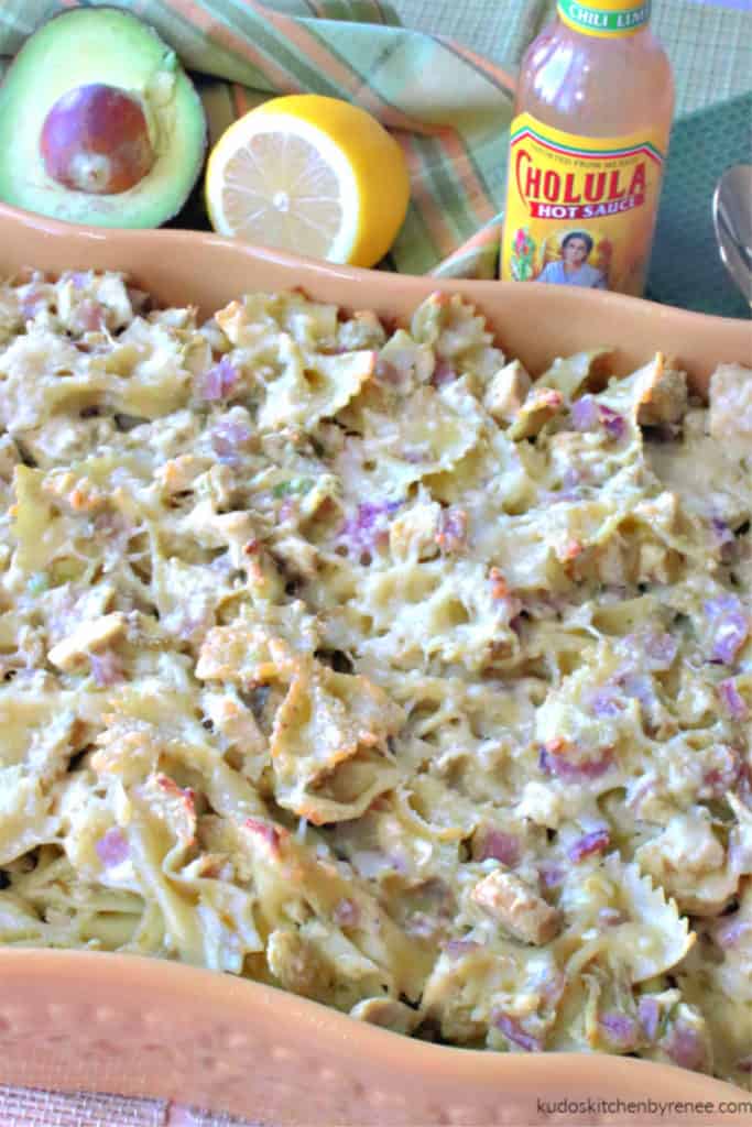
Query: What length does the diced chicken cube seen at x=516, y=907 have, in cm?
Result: around 2.2cm
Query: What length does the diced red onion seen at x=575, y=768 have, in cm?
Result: around 1.8cm
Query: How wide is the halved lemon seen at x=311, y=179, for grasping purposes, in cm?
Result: 6.5cm
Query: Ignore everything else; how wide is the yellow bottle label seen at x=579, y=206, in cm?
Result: 4.6cm wide.
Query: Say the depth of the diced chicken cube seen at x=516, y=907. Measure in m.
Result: Estimated at 0.450m.
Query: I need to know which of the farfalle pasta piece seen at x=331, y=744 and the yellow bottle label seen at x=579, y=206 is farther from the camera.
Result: The yellow bottle label, by depth.
